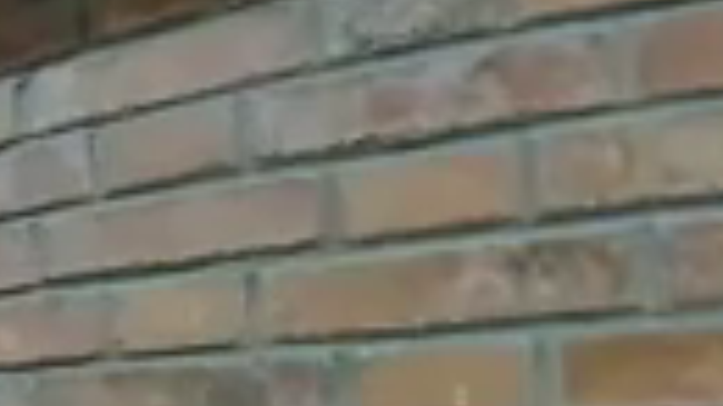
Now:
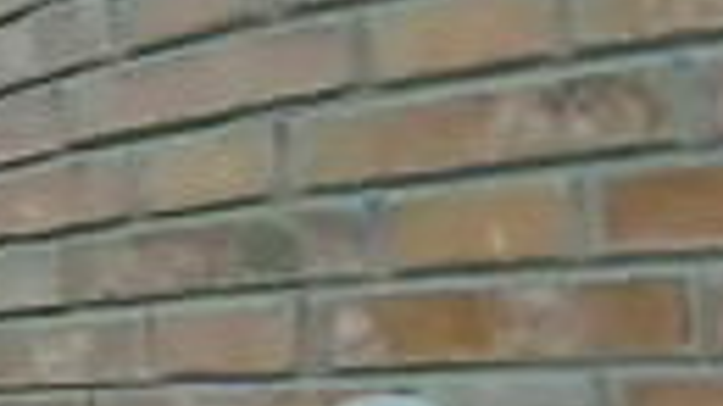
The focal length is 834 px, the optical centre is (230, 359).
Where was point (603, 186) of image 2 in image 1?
[565, 347]
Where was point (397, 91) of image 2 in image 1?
[366, 248]
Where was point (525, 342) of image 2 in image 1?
out of view
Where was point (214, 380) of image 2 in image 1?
out of view
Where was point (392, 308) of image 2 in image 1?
out of view
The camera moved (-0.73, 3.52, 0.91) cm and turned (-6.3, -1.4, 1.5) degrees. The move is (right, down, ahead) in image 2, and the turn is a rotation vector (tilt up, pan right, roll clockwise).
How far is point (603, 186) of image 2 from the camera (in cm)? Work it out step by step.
In image 1: (565, 347)
Lens distortion: too large to triangulate
Depth ≈ 43.6 cm
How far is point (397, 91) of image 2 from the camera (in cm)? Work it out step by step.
In image 1: (366, 248)
Lens distortion: too large to triangulate
Depth ≈ 48.7 cm
